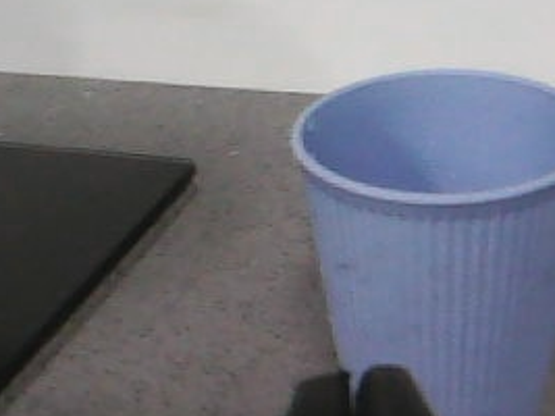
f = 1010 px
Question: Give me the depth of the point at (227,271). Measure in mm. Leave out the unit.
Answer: 416

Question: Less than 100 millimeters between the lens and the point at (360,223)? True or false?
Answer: false

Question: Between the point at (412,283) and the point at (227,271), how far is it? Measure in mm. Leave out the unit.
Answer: 177

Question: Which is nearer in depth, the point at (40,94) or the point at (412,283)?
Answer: point at (412,283)

